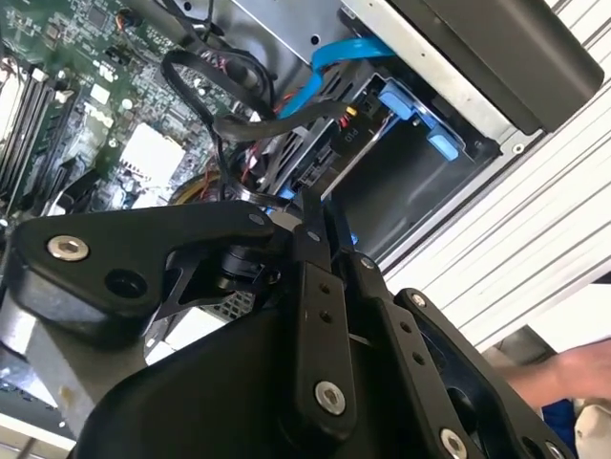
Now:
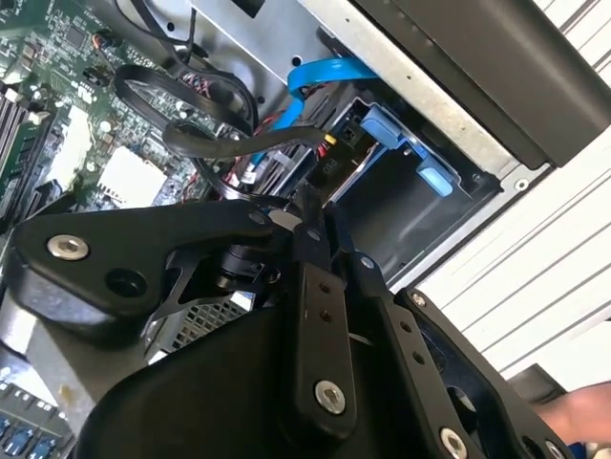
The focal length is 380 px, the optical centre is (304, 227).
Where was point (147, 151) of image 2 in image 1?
[166, 127]
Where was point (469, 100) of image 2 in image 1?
[474, 75]
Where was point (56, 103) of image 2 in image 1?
[79, 82]
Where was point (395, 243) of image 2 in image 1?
[405, 206]
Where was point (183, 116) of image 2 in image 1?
[202, 93]
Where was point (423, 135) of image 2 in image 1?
[433, 106]
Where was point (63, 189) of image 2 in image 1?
[87, 165]
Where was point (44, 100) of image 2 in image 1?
[67, 79]
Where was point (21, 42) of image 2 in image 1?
[45, 23]
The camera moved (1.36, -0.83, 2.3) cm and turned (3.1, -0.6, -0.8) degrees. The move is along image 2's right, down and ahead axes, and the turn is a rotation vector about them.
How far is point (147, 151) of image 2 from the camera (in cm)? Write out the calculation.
Match in image 1: (166, 127)
Lens distortion: small
Corrected for the turn = (166, 127) rotated by (-3.1, 0.6, 0.8) degrees = (173, 147)
Parallax in x = 173 - 147 = 26 px
Pixels from centre = 173 - 304 = -131 px
Depth = (focal length * move right - pixels from centre * move ahead) / parallax = (380 * 1.36 - (-131) * 2.3) / 26 = (516.8 - (-301.3)) / 26 = 818.1 / 26 = 31.5 cm
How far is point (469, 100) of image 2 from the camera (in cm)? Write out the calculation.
Match in image 1: (474, 75)
Lens distortion: small
Corrected for the turn = (474, 75) rotated by (-3.1, 0.6, 0.8) degrees = (477, 100)
Parallax in x = 477 - 469 = 8 px, too small to triangulate
Estimated depth ~ 13.3 cm
